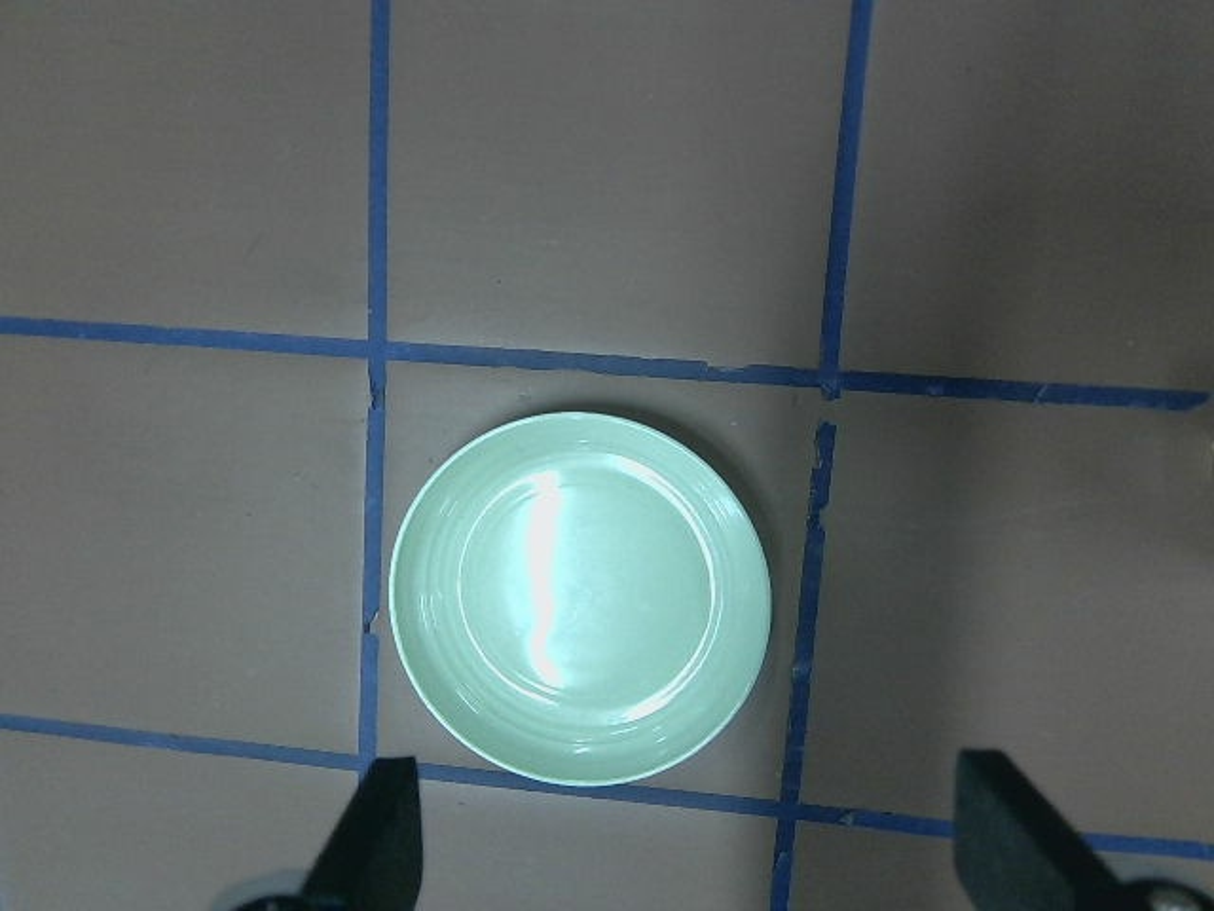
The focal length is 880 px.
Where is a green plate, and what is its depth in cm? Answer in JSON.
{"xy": [579, 596], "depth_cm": 48.3}
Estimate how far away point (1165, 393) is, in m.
0.442
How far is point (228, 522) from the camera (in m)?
0.501
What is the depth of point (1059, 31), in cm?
42.3
